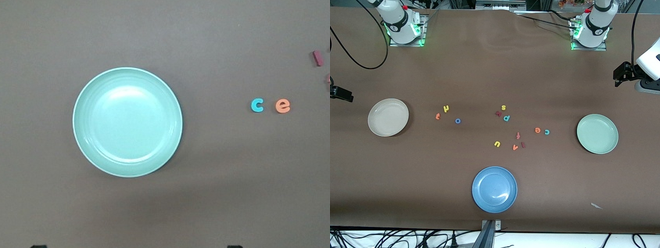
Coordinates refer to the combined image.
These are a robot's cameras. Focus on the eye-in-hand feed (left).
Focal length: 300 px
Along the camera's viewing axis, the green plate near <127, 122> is 22.0 in out.
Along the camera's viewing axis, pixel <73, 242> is 23.3 in out.
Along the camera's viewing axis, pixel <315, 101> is 21.8 in out.
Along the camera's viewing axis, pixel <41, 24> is 21.5 in out.
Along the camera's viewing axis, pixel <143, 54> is 21.7 in out.
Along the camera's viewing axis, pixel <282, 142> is 22.2 in out.
